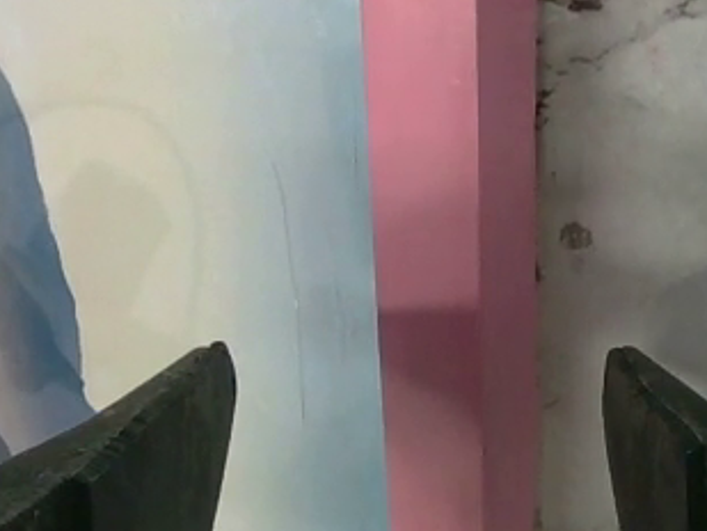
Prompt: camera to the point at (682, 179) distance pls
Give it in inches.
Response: 5.5 inches

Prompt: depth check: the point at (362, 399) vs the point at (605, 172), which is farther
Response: the point at (362, 399)

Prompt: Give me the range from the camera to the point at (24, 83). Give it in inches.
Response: 8.6 inches

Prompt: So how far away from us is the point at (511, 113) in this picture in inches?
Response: 5.5 inches

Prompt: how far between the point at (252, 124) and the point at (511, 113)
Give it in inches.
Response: 2.5 inches

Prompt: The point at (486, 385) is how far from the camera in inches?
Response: 5.8 inches

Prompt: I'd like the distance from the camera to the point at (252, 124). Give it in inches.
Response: 7.2 inches

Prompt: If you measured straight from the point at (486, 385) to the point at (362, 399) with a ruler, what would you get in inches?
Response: 2.0 inches

